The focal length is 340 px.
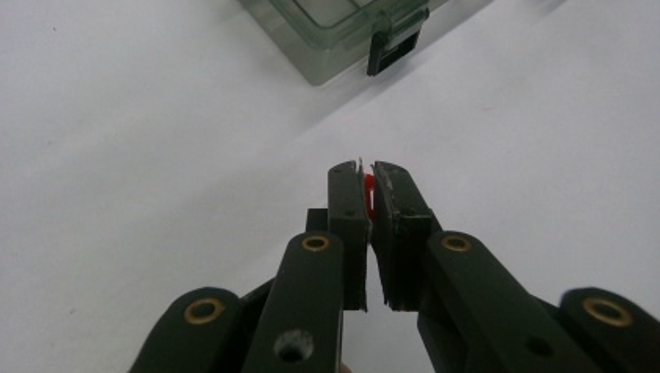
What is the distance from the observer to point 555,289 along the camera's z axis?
0.487 ft

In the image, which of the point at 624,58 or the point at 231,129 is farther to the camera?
the point at 624,58

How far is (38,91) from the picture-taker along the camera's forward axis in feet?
0.465

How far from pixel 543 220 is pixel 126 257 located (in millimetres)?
179

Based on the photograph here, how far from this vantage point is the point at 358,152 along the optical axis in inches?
6.00

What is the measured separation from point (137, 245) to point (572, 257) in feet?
0.613

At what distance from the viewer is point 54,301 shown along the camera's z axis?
12.4 centimetres

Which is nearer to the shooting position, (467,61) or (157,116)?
(157,116)

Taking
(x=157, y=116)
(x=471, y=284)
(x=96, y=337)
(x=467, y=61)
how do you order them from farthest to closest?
1. (x=467, y=61)
2. (x=157, y=116)
3. (x=96, y=337)
4. (x=471, y=284)

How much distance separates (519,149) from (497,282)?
12.5 centimetres

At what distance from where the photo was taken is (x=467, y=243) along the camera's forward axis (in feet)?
0.233

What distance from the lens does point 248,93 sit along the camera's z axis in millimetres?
152

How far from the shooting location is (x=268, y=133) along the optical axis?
149mm

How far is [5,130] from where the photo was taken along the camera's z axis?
13.6 cm

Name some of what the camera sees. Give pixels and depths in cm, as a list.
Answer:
- box [344,33]: 12.1 cm

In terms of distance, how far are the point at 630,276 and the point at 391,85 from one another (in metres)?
0.141

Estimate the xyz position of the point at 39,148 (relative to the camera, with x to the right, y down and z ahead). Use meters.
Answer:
(-0.117, -0.015, 0.136)

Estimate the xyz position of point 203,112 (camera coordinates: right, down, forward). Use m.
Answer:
(-0.055, -0.032, 0.148)
